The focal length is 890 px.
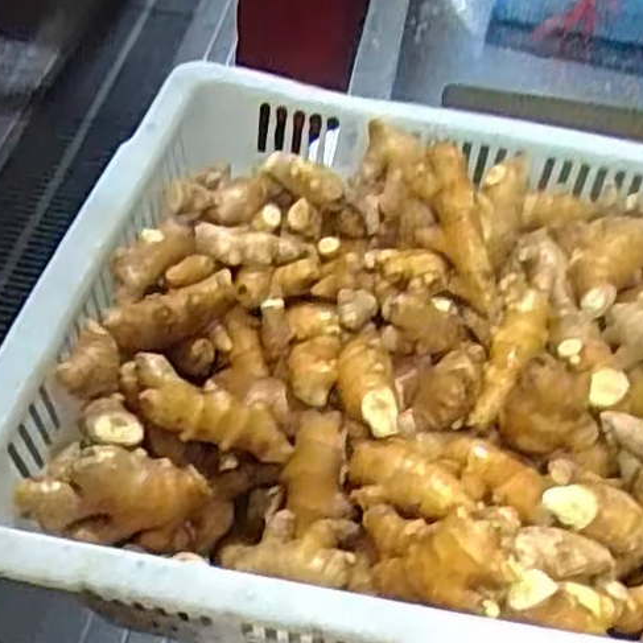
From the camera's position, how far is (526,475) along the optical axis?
0.457 metres

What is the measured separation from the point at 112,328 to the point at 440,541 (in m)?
0.202

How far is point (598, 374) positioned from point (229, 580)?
8.72 inches

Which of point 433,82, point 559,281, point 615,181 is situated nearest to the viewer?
point 559,281

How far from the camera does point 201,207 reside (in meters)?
0.530

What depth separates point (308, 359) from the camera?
473mm

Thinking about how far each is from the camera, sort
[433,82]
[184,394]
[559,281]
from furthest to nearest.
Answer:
[433,82] → [559,281] → [184,394]

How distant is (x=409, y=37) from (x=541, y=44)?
12.9 cm

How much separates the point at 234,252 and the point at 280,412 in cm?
9.7

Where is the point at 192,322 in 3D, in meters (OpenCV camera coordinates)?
(-0.072, 0.001, 0.496)

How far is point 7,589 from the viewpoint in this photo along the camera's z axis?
44.1 centimetres

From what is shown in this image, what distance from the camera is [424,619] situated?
34.5cm

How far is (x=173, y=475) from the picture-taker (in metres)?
0.429

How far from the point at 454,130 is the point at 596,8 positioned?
0.409m

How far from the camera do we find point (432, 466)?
43.8 cm

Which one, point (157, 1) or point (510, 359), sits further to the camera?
point (157, 1)

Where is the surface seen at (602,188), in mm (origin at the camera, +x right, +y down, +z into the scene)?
(177, -83, 566)

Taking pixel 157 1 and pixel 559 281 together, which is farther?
pixel 157 1

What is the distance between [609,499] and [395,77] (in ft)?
1.684

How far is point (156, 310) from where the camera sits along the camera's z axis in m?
0.479

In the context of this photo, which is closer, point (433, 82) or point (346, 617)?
point (346, 617)

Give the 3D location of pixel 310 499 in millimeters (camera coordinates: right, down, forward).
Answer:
(-5, 90, 447)

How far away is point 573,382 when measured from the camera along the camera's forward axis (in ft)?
1.476
